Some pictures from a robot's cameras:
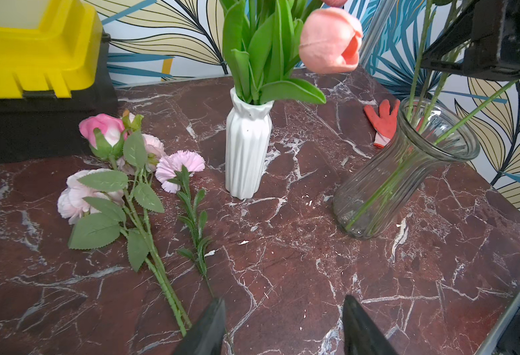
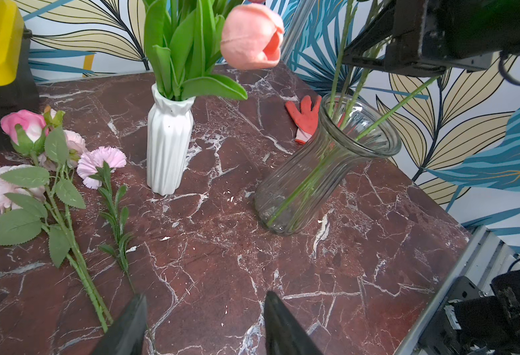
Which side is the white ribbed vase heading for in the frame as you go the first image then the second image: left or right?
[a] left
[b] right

[a]

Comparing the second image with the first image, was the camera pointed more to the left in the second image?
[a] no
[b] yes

[a]

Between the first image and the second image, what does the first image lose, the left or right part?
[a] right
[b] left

[a]

